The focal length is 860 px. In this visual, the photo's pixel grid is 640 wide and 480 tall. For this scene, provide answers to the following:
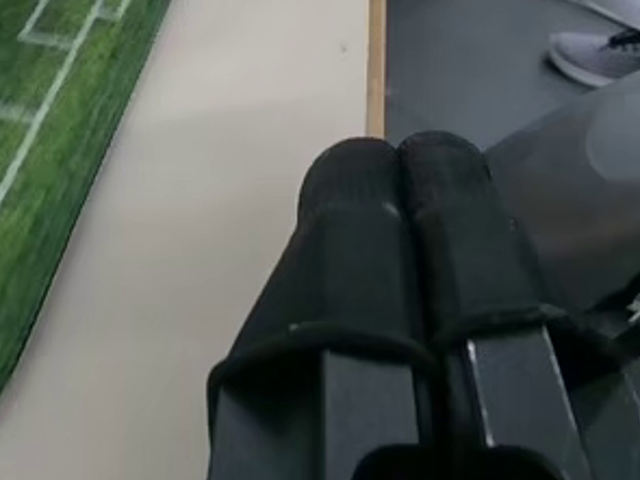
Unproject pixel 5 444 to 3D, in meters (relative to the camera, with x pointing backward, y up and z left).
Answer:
(-0.121, -0.028, 0.043)

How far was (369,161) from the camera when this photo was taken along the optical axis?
0.090 m

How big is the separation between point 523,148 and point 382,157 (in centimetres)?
31.1

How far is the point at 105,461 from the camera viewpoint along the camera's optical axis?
0.400 feet

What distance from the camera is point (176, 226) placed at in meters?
0.148

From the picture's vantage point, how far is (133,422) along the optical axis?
0.126 m

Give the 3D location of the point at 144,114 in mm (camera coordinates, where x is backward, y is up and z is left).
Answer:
(-164, 24, 34)

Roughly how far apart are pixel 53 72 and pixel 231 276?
0.060 metres

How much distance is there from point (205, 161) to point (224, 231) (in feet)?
0.054

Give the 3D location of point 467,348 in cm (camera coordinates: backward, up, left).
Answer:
(-6.8, -0.8, -1.1)

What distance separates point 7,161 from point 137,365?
4.8cm

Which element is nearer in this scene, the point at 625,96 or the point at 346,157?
the point at 346,157

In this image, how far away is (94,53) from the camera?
0.172m

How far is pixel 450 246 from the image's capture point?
0.076 m

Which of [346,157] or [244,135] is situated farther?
[244,135]

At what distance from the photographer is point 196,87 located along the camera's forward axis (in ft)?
0.560

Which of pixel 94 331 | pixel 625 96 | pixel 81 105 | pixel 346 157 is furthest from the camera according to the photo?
pixel 625 96

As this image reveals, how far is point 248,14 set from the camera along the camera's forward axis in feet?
0.617

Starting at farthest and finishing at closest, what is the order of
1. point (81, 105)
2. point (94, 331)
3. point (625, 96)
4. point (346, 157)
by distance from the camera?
point (625, 96)
point (81, 105)
point (94, 331)
point (346, 157)

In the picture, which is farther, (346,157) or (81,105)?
(81,105)

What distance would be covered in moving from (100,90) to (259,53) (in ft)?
0.113

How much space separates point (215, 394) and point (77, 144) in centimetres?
9.9

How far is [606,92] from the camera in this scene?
1.207 feet
